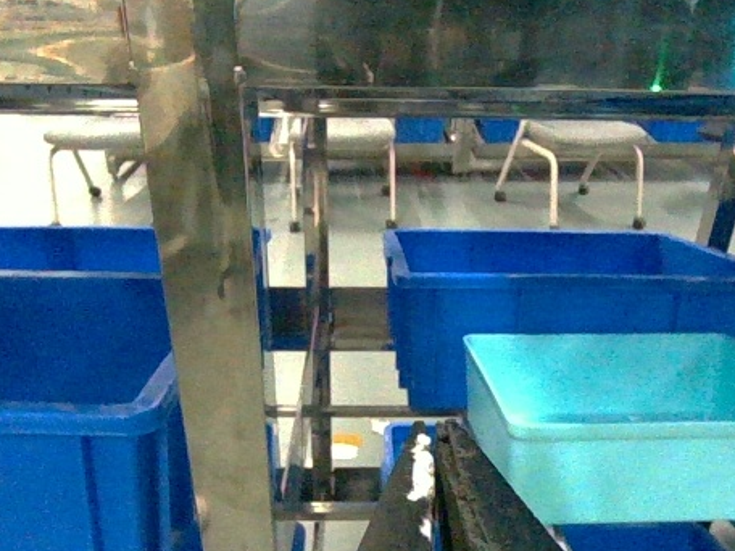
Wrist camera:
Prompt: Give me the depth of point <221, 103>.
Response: ~23.1 centimetres

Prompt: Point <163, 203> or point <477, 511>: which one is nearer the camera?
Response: point <477, 511>

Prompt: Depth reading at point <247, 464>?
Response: ~29.2 centimetres

